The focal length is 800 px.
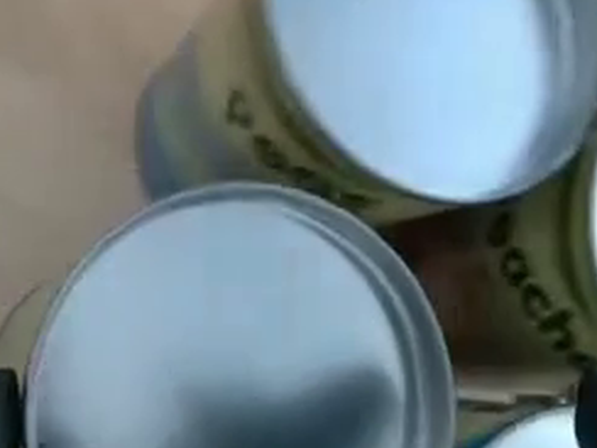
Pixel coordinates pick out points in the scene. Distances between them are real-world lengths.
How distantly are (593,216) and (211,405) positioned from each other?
0.082 m

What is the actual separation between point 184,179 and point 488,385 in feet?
0.284

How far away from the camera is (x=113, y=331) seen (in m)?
0.105

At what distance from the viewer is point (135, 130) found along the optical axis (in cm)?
21.7

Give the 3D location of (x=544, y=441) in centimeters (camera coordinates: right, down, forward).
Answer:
(4.1, 3.7, 13.7)

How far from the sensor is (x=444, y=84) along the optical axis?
0.142 meters

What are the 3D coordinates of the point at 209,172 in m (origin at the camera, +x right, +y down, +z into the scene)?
(-0.020, -0.011, 0.175)

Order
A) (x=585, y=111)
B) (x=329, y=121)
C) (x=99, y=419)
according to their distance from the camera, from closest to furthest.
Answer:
(x=99, y=419)
(x=329, y=121)
(x=585, y=111)

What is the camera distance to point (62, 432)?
100 millimetres

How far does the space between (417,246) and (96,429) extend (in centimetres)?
11.3

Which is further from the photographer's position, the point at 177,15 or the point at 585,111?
the point at 177,15

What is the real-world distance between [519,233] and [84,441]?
3.93 inches

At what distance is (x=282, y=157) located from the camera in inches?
5.76

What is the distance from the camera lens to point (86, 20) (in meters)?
0.217

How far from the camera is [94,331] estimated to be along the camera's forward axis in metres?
0.104

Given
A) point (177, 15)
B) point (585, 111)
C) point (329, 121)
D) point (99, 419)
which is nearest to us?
point (99, 419)

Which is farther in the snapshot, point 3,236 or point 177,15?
point 177,15

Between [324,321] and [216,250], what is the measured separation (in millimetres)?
18

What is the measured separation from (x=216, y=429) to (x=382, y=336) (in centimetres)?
2.8

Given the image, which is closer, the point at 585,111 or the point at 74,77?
the point at 585,111

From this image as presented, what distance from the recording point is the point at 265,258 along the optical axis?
11.2 centimetres

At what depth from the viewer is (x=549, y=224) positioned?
15.7 centimetres

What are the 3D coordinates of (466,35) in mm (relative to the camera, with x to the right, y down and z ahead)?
(30, -34, 147)
